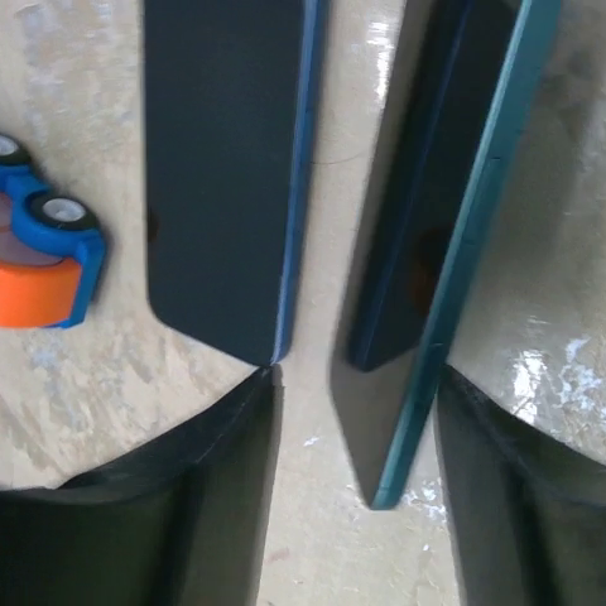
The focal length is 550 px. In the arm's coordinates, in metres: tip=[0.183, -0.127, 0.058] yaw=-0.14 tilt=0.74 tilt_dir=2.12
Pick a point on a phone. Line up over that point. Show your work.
Phone: at (231, 49)
Spot straight below the gripper: (367, 395)
Offset right in the image ≈ -0.061 m
Offset up in the image ≈ 0.098 m
Image right, in the arm's axes = (cos(yaw), sin(yaw)) = (cos(-0.14), sin(-0.14)) = (0.990, -0.140)
Image up, in the arm's axes = (-sin(yaw), cos(yaw)) = (0.140, 0.990)
Move = offset right * image right + offset up * image up = -0.061 * (0.990, -0.140) + 0.098 * (0.140, 0.990) = (-0.047, 0.106) m
New position = tip + move = (0.183, -0.127) + (-0.047, 0.106) = (0.136, -0.021) m
Length of the move = sqrt((-0.047)^2 + 0.106^2) = 0.116 m
Lined up before moving (within 0.02 m)? 0.116 >= 0.02, so no
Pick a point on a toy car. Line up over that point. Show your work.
Toy car: at (15, 255)
Spot straight below the gripper: (367, 395)
Offset right in the image ≈ -0.153 m
Offset up in the image ≈ 0.028 m
Image right, in the arm's axes = (cos(yaw), sin(yaw)) = (cos(-0.14), sin(-0.14)) = (0.990, -0.140)
Image up, in the arm's axes = (-sin(yaw), cos(yaw)) = (0.140, 0.990)
Move = offset right * image right + offset up * image up = -0.153 * (0.990, -0.140) + 0.028 * (0.140, 0.990) = (-0.148, 0.049) m
New position = tip + move = (0.183, -0.127) + (-0.148, 0.049) = (0.035, -0.078) m
Length of the move = sqrt((-0.148)^2 + 0.049^2) = 0.156 m
Lined up before moving (within 0.02 m)? 0.156 >= 0.02, so no
